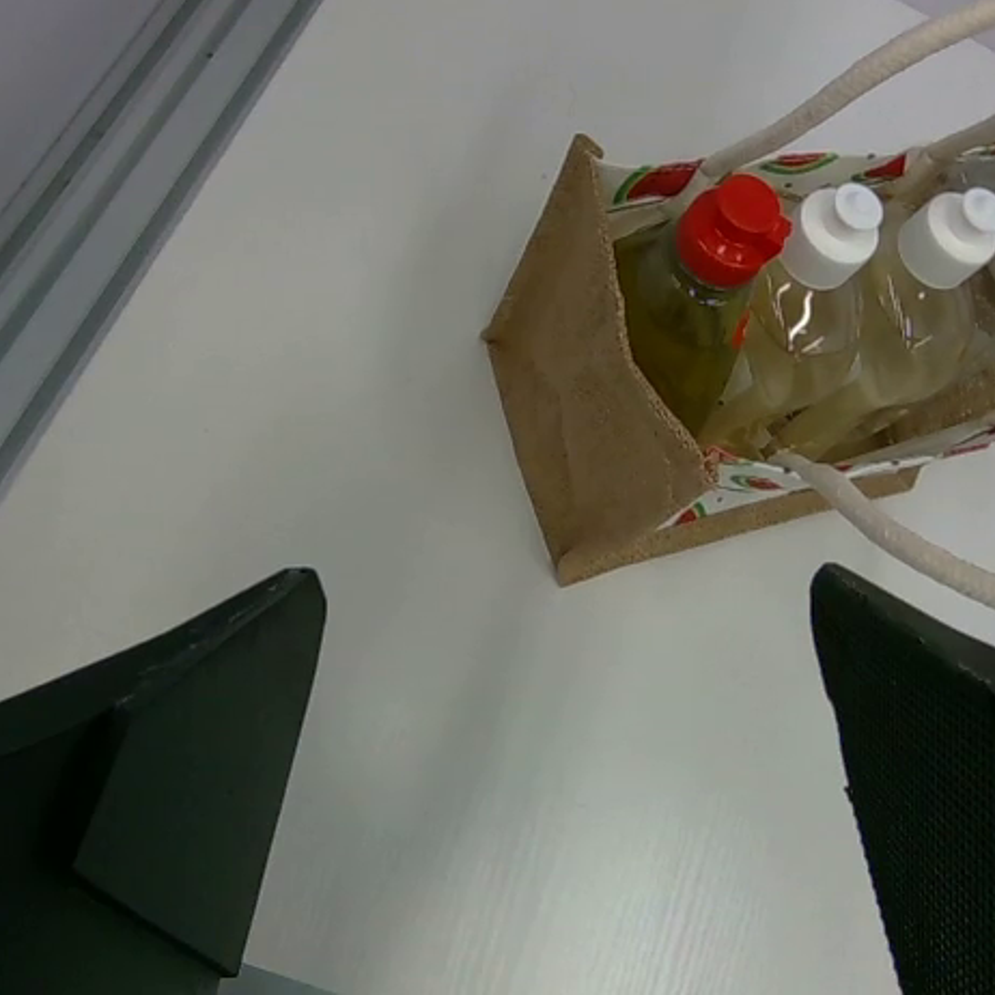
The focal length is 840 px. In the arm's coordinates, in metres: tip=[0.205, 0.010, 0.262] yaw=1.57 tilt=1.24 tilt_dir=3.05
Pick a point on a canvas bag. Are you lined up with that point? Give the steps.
Canvas bag: pixel (625, 489)
Where the gripper would land if lowered straight down: (415, 708)
Gap right in the picture ≈ 0.066 m
Gap up in the picture ≈ 0.075 m
Picture right, in the arm's axes = (cos(yaw), sin(yaw)) = (cos(1.57), sin(1.57)) = (0.001, 1.000)
Picture up, in the arm's axes = (-sin(yaw), cos(yaw)) = (-1.000, 0.001)
Move = gap right × picture right + gap up × picture up = 0.066 × (0.001, 1.000) + 0.075 × (-1.000, 0.001) = (-0.075, 0.066) m
Goal = tip + move = (0.205, 0.010) + (-0.075, 0.066) = (0.130, 0.076) m
Distance to move = √((-0.075)² + 0.066²) = 0.100 m
Lined up (within 0.02 m)? 0.100 ≥ 0.02, so no
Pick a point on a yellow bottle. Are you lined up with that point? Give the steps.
Yellow bottle: pixel (918, 311)
Where the gripper would land if lowered straight down: (415, 708)
Gap right in the picture ≈ 0.166 m
Gap up in the picture ≈ 0.139 m
Picture right, in the arm's axes = (cos(yaw), sin(yaw)) = (cos(1.57), sin(1.57)) = (0.001, 1.000)
Picture up, in the arm's axes = (-sin(yaw), cos(yaw)) = (-1.000, 0.001)
Move = gap right × picture right + gap up × picture up = 0.166 × (0.001, 1.000) + 0.139 × (-1.000, 0.001) = (-0.139, 0.166) m
Goal = tip + move = (0.205, 0.010) + (-0.139, 0.166) = (0.066, 0.176) m
Distance to move = √((-0.139)² + 0.166²) = 0.217 m
Lined up (within 0.02 m)? 0.217 ≥ 0.02, so no
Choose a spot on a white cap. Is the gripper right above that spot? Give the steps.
White cap: pixel (946, 242)
Where the gripper would land if lowered straight down: (415, 708)
Gap right in the picture ≈ 0.161 m
Gap up in the picture ≈ 0.151 m
Picture right, in the arm's axes = (cos(yaw), sin(yaw)) = (cos(1.57), sin(1.57)) = (0.001, 1.000)
Picture up, in the arm's axes = (-sin(yaw), cos(yaw)) = (-1.000, 0.001)
Move = gap right × picture right + gap up × picture up = 0.161 × (0.001, 1.000) + 0.151 × (-1.000, 0.001) = (-0.151, 0.161) m
Goal = tip + move = (0.205, 0.010) + (-0.151, 0.161) = (0.054, 0.171) m
Distance to move = √((-0.151)² + 0.161²) = 0.221 m
Lined up (within 0.02 m)? 0.221 ≥ 0.02, so no
